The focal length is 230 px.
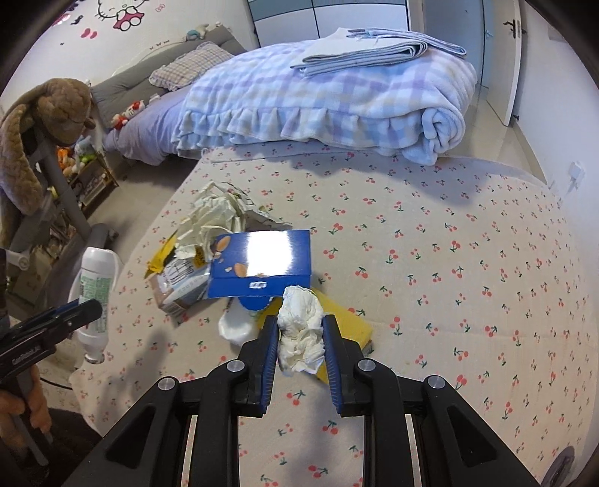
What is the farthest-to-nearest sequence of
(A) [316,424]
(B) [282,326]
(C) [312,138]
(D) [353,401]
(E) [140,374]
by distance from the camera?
(C) [312,138] > (E) [140,374] > (A) [316,424] > (B) [282,326] > (D) [353,401]

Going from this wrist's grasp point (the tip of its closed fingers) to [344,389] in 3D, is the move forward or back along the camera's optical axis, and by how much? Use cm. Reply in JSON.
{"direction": "back", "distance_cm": 6.2}

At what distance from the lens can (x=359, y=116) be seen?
0.900 feet

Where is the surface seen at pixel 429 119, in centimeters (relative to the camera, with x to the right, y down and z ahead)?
(15.9, -17.9, 21.2)

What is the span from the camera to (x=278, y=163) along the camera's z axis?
1.232 feet

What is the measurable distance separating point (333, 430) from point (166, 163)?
62.28 inches

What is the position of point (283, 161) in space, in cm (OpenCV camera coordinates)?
(-3.2, -18.0, 37.8)

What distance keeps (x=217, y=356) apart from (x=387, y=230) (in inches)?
9.40

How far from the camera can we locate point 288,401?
0.600 ft

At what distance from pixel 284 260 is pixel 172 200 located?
0.320 m

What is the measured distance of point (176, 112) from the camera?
0.594 meters

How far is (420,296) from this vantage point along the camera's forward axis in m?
0.213

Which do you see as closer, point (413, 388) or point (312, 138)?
point (413, 388)

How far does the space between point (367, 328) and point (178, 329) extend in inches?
8.29

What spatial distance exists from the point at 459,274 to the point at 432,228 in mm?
70

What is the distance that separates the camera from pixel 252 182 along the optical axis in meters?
0.357

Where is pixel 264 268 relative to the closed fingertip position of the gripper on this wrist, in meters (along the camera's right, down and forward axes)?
(-0.033, -0.033, 0.067)

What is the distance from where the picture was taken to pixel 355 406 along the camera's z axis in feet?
0.201

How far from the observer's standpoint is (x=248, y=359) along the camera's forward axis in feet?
0.267

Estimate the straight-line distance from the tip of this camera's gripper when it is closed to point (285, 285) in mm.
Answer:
59

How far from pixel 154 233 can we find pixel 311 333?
1.177 ft

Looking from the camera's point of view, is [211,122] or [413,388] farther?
[211,122]

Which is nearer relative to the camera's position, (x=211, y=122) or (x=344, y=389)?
(x=344, y=389)

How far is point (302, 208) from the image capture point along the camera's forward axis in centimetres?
30.6

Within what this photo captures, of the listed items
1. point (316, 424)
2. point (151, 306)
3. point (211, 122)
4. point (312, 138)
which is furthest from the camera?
point (211, 122)

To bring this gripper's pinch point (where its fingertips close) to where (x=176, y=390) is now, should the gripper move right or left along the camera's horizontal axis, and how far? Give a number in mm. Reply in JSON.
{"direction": "left", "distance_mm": 42}

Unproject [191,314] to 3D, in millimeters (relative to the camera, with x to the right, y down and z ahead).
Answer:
(-131, 60, 246)
